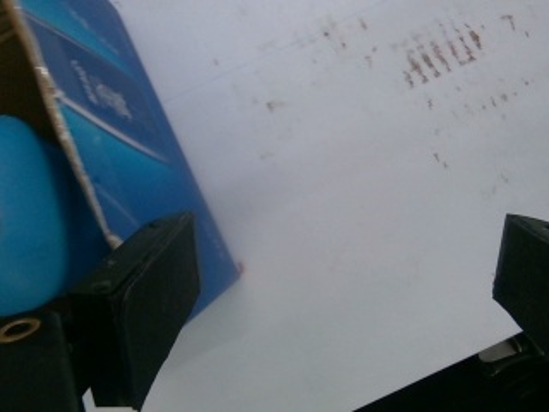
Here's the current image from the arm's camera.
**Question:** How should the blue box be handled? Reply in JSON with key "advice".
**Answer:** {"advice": "Grip it gently so its thin walls don't get crushed."}

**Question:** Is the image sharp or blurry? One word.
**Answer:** Blurry

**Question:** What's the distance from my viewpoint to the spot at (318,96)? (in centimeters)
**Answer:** 30.5 cm

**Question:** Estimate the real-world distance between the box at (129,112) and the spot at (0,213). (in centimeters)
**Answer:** 10.3 cm

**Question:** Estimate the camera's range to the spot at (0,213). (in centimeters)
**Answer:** 14.3 cm

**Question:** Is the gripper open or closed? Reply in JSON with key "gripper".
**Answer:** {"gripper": "open"}

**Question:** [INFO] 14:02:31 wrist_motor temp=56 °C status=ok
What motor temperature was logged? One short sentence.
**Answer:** The wrist motor temperature was logged as 56 °C.

